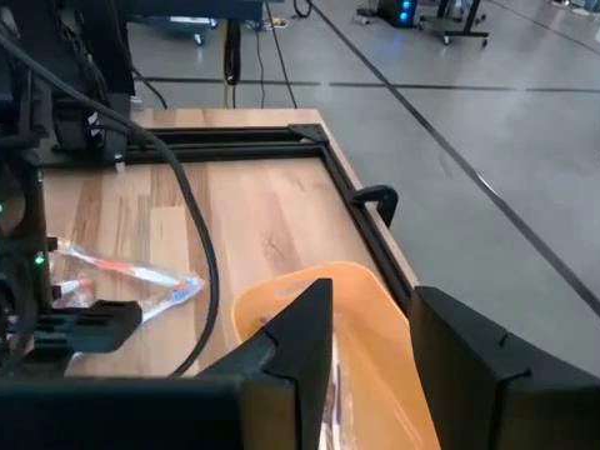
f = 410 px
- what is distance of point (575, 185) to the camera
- 2434 millimeters
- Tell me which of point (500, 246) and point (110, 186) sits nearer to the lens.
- Point (110, 186)
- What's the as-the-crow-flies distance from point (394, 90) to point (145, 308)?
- 3154 millimeters
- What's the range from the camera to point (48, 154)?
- 601 millimeters
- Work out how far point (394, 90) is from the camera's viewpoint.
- 3219 millimeters
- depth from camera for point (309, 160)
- 693 millimeters
